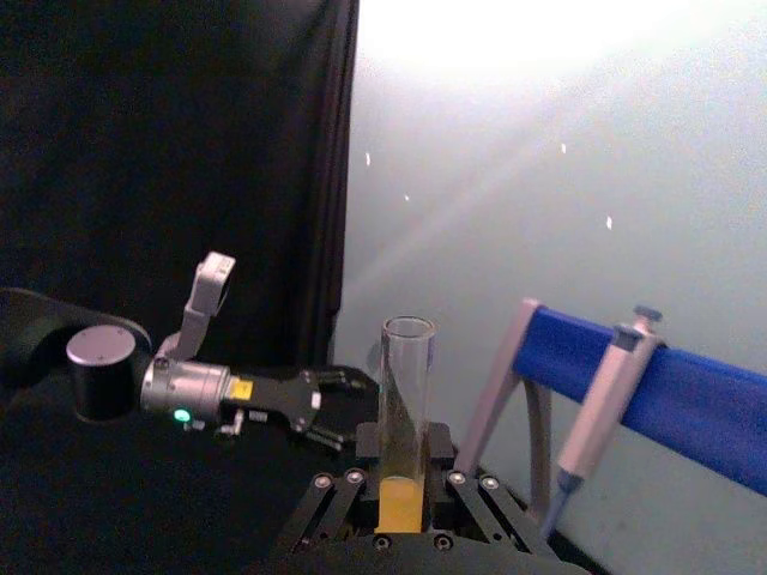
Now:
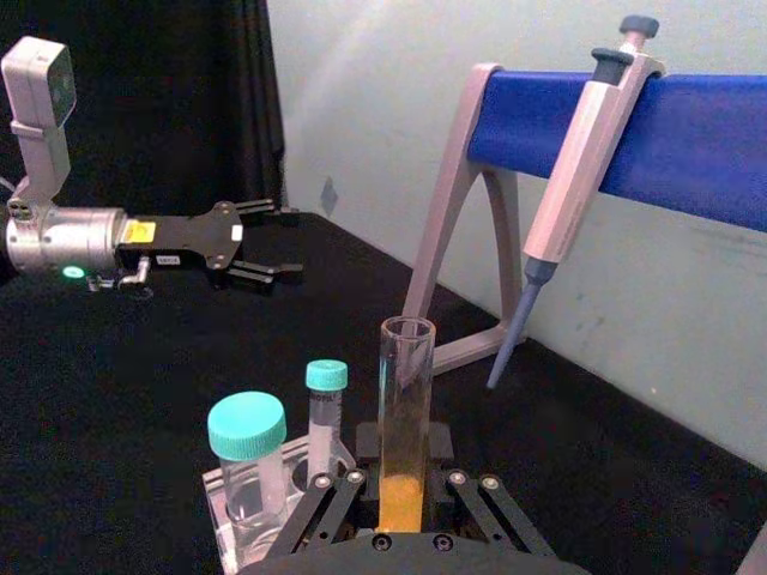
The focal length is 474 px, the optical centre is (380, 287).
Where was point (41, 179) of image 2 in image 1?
[185, 343]
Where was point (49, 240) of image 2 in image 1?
[174, 388]
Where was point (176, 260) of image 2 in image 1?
[264, 417]
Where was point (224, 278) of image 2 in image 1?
[301, 439]
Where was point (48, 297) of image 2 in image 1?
[126, 423]
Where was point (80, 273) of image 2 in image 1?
[187, 418]
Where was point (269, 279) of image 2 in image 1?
[338, 447]
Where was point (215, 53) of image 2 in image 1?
[296, 226]
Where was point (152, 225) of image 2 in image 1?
[250, 384]
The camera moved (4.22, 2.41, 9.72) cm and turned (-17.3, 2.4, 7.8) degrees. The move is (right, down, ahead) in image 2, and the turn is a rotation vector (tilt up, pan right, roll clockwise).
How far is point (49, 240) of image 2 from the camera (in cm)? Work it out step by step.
Same point in image 1: (174, 388)
Lens distortion: small
With the camera's turn undone = (174, 388) rotated by (17.3, -2.4, -7.8) degrees = (162, 272)
Disparity in x = 162 - 49 = 113 px
Pixels from centre = 162 - 380 = -218 px
Depth = (focal length * move right - pixels from centre * move ahead) / disparity = (474 * 4.22 - (-218) * 9.72) / 113 = (2000.28 - (-2118.96)) / 113 = 4119.24 / 113 = 36.5 cm
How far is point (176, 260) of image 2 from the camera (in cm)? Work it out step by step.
Same point in image 1: (264, 417)
Lens distortion: small
With the camera's turn undone = (264, 417) rotated by (17.3, -2.4, -7.8) degrees = (256, 287)
Disparity in x = 256 - 176 = 80 px
Pixels from centre = 256 - 380 = -124 px
Depth = (focal length * move right - pixels from centre * move ahead) / disparity = (474 * 4.22 - (-124) * 9.72) / 80 = (2000.28 - (-1205.28)) / 80 = 3205.56 / 80 = 40.1 cm
